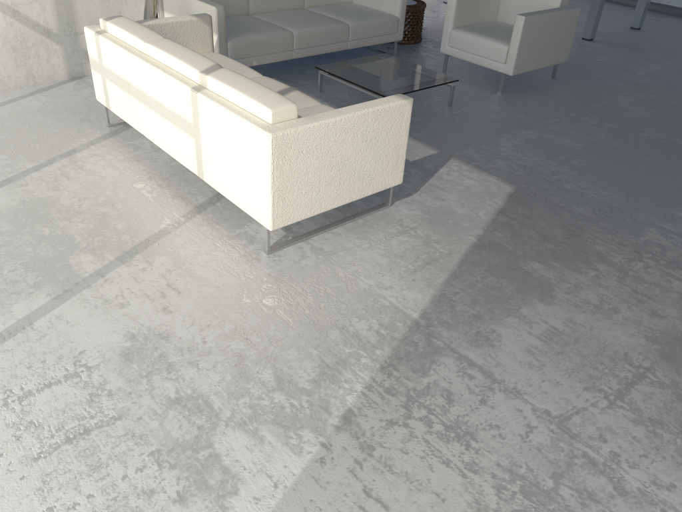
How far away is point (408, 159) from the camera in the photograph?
3566mm

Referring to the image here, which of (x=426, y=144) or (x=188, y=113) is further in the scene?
(x=426, y=144)

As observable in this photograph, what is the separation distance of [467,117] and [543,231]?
1541 millimetres

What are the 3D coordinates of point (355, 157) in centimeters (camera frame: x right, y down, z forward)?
(6, -44, 263)

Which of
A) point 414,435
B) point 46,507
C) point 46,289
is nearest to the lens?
point 46,507

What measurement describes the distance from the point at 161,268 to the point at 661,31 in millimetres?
6919

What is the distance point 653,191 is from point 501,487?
7.80 ft

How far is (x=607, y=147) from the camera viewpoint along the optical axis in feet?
12.8

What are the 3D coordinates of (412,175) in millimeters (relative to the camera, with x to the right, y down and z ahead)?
(411, -464, 3387)

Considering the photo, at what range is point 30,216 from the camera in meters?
2.78

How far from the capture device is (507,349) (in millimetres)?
2208

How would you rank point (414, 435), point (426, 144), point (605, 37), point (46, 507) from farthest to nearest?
point (605, 37) → point (426, 144) → point (414, 435) → point (46, 507)

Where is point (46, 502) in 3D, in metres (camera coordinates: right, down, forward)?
(-0.80, 0.66, 1.59)

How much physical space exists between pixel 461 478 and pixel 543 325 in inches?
33.0

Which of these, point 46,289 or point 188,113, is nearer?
point 46,289

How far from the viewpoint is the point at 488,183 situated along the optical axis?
11.0 feet

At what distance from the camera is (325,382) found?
6.62 feet

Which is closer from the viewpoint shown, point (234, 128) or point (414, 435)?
point (414, 435)

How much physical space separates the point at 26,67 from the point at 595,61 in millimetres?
4927

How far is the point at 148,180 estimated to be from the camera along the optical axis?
315 centimetres

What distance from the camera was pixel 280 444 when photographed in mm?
1796

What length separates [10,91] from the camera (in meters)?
4.11

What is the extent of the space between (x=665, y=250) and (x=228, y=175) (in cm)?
211
